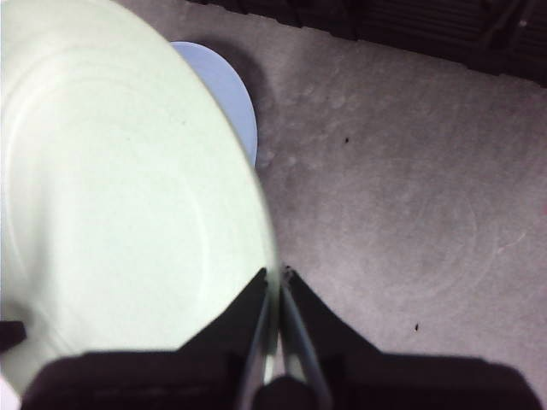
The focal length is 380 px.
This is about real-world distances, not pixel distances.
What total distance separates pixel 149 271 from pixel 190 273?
0.85 inches

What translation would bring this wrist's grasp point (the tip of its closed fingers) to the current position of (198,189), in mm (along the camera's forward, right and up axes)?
(13, -31, 31)

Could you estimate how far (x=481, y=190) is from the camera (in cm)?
29.3

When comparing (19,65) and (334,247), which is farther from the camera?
(334,247)

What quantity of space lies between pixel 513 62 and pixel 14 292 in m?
0.336

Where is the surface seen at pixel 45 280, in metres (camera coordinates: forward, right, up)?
(0.196, -0.118, -0.039)

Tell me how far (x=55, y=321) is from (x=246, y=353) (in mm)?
161

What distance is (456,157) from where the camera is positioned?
0.299 meters

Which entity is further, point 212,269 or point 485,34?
point 485,34

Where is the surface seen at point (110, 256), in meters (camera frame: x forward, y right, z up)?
(0.177, -0.078, -0.024)

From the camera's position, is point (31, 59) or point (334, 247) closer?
point (31, 59)

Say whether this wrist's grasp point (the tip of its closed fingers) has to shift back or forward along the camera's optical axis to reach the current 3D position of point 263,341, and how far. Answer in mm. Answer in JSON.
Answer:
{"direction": "back", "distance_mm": 30}

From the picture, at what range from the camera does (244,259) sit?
0.144 metres

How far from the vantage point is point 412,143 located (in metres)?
0.312

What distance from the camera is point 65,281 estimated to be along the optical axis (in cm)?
19.1

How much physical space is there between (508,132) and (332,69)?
0.488ft

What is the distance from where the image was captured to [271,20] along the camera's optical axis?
36.2 centimetres

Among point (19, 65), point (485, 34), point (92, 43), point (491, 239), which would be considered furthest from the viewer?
point (491, 239)

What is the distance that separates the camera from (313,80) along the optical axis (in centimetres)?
34.7

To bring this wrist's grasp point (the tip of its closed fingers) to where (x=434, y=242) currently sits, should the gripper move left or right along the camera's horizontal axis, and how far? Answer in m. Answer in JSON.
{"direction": "right", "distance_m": 0.123}

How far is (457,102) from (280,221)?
18.0cm

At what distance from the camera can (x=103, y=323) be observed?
186 millimetres

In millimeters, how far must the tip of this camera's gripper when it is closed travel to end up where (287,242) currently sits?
232

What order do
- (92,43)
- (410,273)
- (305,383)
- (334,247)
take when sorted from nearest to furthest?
(305,383) < (92,43) < (410,273) < (334,247)

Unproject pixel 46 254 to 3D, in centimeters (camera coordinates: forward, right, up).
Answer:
(19.3, -11.6, -2.5)

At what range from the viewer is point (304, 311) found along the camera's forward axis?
0.098 metres

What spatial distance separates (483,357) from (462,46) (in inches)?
9.17
